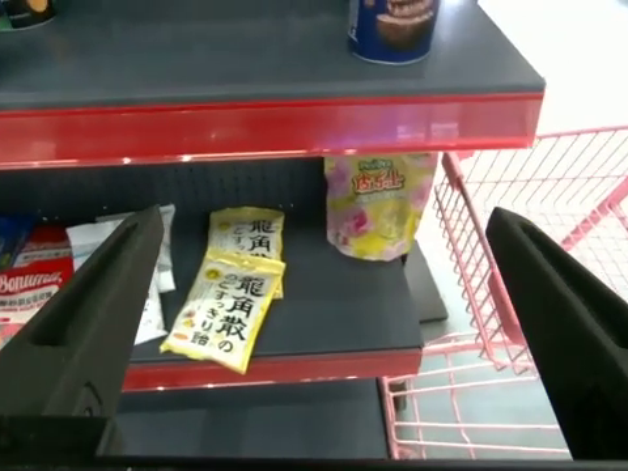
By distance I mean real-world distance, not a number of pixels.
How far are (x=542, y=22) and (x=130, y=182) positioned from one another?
9.163 ft

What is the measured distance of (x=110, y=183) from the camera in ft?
2.404

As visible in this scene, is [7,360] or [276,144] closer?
[7,360]

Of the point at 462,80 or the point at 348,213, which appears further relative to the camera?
the point at 348,213

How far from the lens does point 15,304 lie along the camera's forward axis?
62.0cm

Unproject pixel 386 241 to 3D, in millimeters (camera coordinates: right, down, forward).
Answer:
(116, 10, 705)

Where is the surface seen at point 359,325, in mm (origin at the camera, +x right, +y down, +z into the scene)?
(67, 135, 657)

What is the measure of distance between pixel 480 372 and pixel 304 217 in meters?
0.668

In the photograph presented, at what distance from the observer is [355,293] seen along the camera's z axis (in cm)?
69.1

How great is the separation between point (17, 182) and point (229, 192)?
14.22 inches

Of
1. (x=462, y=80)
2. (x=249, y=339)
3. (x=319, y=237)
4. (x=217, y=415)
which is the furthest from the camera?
(x=217, y=415)

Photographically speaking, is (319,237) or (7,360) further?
(319,237)

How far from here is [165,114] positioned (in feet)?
0.971

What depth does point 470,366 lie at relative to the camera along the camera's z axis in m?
1.083

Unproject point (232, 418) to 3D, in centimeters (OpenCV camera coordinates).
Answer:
(-17.9, 40.0, 93.9)

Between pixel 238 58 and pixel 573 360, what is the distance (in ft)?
1.016

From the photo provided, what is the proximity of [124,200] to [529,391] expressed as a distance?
1.020 m

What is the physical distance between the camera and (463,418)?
40.63 inches

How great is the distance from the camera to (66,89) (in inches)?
11.64

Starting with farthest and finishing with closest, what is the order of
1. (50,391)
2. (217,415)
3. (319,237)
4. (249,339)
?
(217,415) > (319,237) > (249,339) > (50,391)

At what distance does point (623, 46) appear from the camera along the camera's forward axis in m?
2.479

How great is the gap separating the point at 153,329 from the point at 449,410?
2.461 feet

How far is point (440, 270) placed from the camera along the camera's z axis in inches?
52.69
